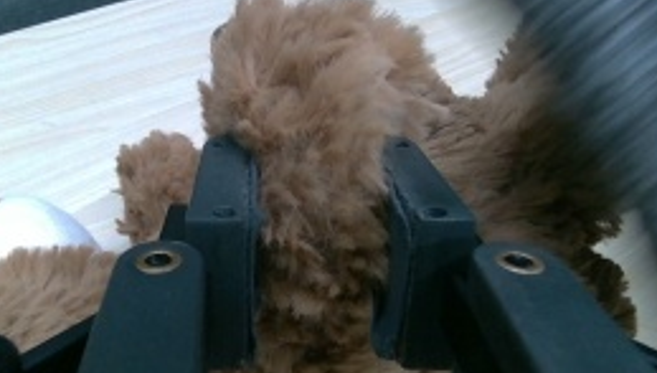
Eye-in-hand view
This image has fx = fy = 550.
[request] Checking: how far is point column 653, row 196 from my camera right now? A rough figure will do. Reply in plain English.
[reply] The distance between the lens and point column 653, row 196 is 11 cm.
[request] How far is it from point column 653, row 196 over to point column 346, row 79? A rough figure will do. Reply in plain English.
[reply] The estimated distance from point column 346, row 79 to point column 653, row 196 is 6 cm.
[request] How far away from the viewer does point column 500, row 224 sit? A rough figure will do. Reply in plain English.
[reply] Point column 500, row 224 is at a depth of 11 cm.
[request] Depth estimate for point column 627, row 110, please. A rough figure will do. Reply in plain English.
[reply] Point column 627, row 110 is at a depth of 11 cm.
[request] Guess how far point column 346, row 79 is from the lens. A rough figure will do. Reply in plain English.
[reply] From where the picture was taken, point column 346, row 79 is about 9 cm away.
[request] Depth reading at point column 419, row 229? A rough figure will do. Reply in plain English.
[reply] The distance from the camera to point column 419, row 229 comes out to 8 cm.
